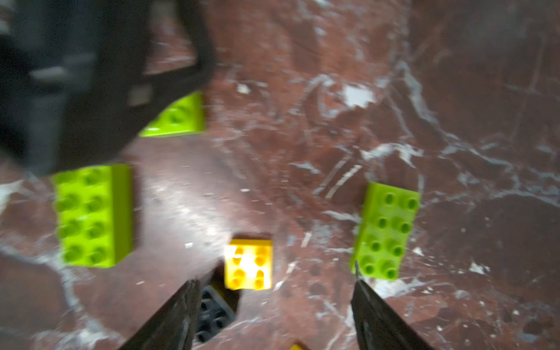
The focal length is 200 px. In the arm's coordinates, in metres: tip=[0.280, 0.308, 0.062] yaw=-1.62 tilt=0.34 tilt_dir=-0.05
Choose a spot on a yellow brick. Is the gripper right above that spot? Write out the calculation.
Yellow brick: at (248, 264)
Going straight down, the gripper lands at: (275, 237)
Error right in the image ≈ -0.020 m
Error up in the image ≈ -0.015 m
Image right, in the arm's axes = (cos(yaw), sin(yaw)) = (cos(-1.62), sin(-1.62)) = (-0.049, -0.999)
Image up, in the arm's axes = (-sin(yaw), cos(yaw)) = (0.999, -0.049)
Move = error right × image right + error up × image up = -0.020 × (-0.049, -0.999) + (-0.015) × (0.999, -0.049) = (-0.014, 0.021) m
New position = tip + move = (0.280, 0.308) + (-0.014, 0.021) = (0.266, 0.329) m
Distance to move = √((-0.014)² + 0.021²) = 0.025 m
Lined up (within 0.02 m)? 0.025 ≥ 0.02, so no
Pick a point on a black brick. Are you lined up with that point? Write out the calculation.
Black brick: at (214, 315)
Going straight down, the gripper lands at: (275, 237)
Error right in the image ≈ -0.043 m
Error up in the image ≈ -0.045 m
Image right, in the arm's axes = (cos(yaw), sin(yaw)) = (cos(-1.62), sin(-1.62)) = (-0.049, -0.999)
Image up, in the arm's axes = (-sin(yaw), cos(yaw)) = (0.999, -0.049)
Move = error right × image right + error up × image up = -0.043 × (-0.049, -0.999) + (-0.045) × (0.999, -0.049) = (-0.043, 0.045) m
New position = tip + move = (0.280, 0.308) + (-0.043, 0.045) = (0.237, 0.353) m
Distance to move = √((-0.043)² + 0.045²) = 0.062 m
Lined up (within 0.02 m)? 0.062 ≥ 0.02, so no
